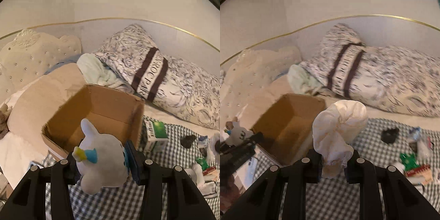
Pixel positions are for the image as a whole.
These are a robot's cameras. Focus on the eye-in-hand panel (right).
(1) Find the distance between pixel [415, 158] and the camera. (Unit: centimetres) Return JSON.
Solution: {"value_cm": 25.8}
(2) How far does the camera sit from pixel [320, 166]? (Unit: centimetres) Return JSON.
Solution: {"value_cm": 7.5}
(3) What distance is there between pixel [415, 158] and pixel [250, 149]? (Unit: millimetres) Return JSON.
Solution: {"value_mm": 475}
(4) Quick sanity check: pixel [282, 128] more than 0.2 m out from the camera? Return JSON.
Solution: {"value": true}
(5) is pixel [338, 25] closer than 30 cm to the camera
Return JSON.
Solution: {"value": false}
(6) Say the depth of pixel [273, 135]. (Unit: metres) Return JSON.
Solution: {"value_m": 0.437}
